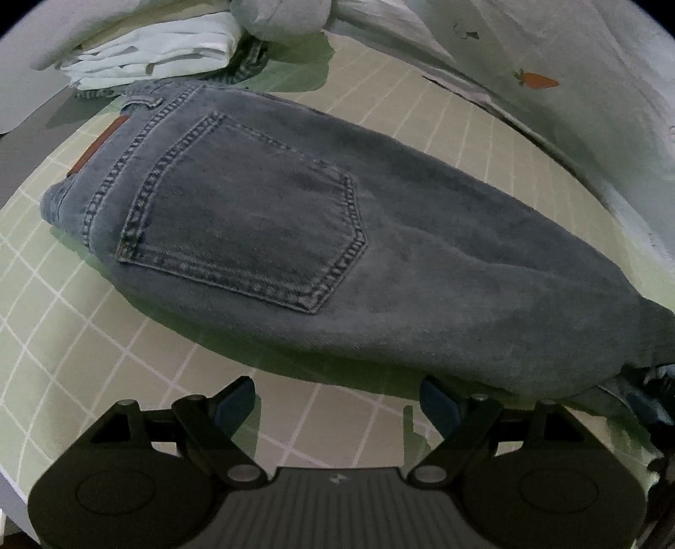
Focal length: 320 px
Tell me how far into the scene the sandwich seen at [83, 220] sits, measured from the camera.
Not in this picture.
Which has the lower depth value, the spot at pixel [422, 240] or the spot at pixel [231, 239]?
The spot at pixel [231, 239].
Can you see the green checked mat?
Yes.
